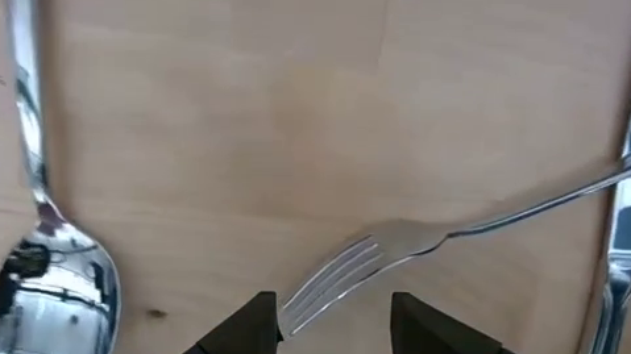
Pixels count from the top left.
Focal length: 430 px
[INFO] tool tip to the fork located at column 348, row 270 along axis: 0.9 inches
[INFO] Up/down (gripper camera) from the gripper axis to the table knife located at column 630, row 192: up
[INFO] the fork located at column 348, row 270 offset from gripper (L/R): 0.2 inches to the right
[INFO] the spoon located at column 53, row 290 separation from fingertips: 3.0 inches
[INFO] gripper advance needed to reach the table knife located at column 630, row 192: 1.4 inches
